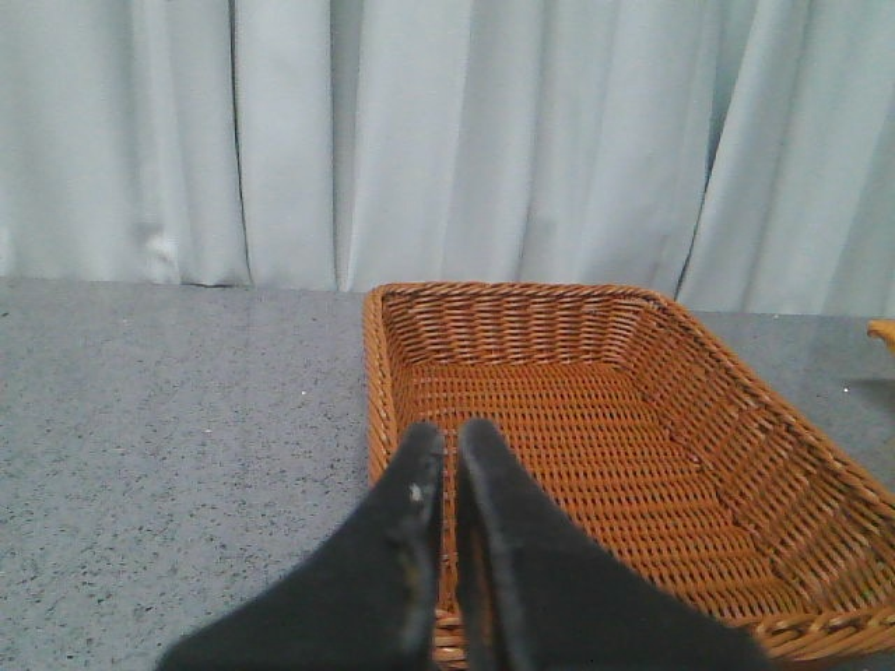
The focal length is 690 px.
**Question:** how far do I still have to push forward to be even with the brown basket near (635,418)
Report lengths in m. Round it. Just the number.
**Answer:** 0.32

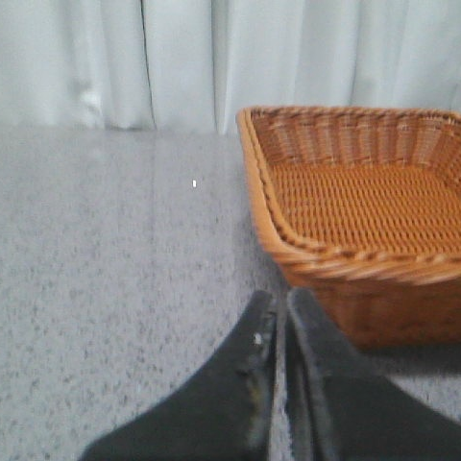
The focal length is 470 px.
**Question:** how far do I still have to push forward to be even with the brown basket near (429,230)
Report lengths in m. Round it. Just the number.
**Answer:** 0.24

